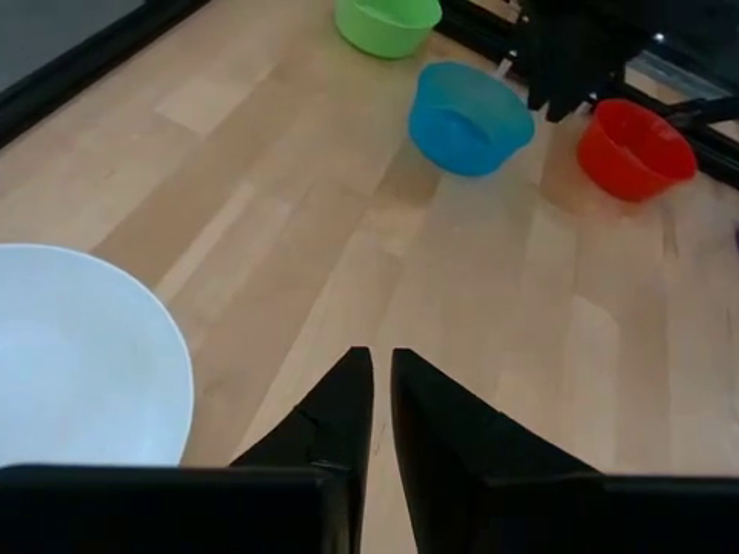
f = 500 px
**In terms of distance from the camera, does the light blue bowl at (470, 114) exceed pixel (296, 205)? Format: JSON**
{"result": true}

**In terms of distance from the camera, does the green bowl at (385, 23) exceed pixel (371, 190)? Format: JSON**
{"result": true}

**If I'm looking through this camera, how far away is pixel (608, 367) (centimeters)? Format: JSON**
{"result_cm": 41.0}

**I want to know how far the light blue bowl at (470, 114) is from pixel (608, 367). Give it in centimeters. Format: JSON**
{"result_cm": 25.5}

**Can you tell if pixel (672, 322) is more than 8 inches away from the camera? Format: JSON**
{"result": true}

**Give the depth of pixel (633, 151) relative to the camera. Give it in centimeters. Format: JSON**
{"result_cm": 59.6}

